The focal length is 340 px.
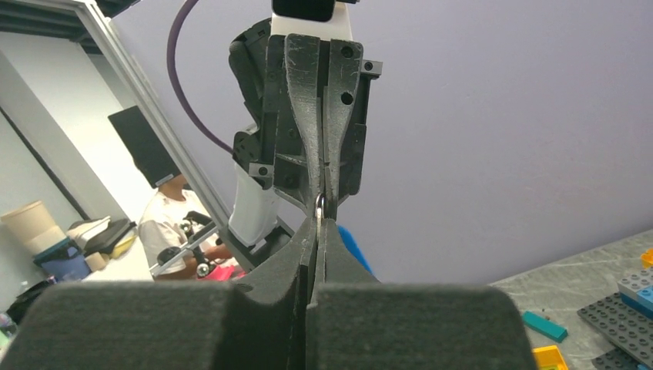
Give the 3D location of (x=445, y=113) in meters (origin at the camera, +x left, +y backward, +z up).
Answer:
(-0.234, -0.691, 0.144)

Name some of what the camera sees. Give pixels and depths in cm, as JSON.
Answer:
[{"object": "thin silver key", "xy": [319, 206], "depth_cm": 15.5}]

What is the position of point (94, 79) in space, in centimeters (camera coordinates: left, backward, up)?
(229.4, -318.2, 100.4)

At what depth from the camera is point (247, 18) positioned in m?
0.66

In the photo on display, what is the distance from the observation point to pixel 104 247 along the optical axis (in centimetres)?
251.5

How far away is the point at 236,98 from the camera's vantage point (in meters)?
0.71

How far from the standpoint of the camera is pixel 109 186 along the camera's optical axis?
2.81 meters

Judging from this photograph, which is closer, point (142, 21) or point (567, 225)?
point (142, 21)

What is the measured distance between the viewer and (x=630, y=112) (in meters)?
0.66

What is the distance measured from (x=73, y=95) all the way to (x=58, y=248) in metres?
1.40

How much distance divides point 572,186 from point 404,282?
1.416ft

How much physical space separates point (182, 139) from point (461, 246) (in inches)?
26.81

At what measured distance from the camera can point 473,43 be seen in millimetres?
643

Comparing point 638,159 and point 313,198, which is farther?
point 638,159

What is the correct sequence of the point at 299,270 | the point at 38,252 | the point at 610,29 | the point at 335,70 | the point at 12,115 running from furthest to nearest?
1. the point at 12,115
2. the point at 38,252
3. the point at 610,29
4. the point at 335,70
5. the point at 299,270

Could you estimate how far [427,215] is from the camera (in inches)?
30.19

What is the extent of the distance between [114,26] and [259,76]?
580 millimetres

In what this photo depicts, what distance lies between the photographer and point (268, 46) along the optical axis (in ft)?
0.71
